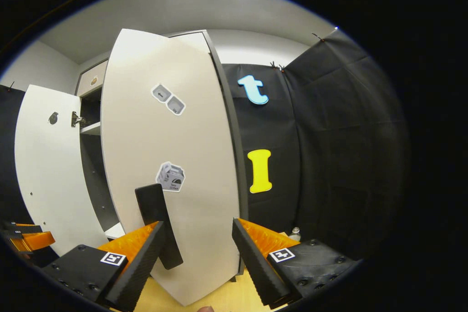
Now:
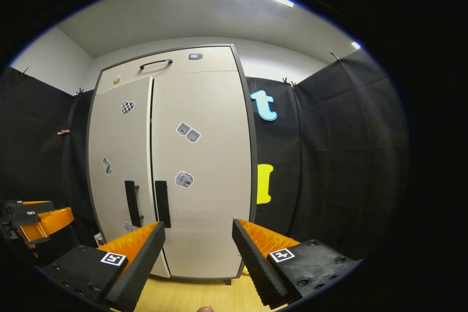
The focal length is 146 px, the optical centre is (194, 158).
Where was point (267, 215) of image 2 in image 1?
[270, 203]
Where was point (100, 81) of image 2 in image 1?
[79, 84]
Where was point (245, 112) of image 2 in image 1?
[221, 93]
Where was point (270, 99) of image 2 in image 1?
[259, 83]
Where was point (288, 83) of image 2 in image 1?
[276, 67]
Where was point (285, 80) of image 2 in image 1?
[272, 64]
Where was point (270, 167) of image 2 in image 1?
[268, 153]
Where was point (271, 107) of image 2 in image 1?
[261, 91]
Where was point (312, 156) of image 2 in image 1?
[310, 138]
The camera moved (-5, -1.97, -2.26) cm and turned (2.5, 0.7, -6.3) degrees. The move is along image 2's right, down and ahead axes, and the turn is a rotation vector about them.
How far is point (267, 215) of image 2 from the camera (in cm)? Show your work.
In image 1: (270, 203)
Lens distortion: too large to triangulate
Estimated depth ≈ 90.4 cm
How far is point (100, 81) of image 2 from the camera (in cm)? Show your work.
In image 1: (79, 84)
Lens distortion: too large to triangulate
Estimated depth ≈ 40.2 cm
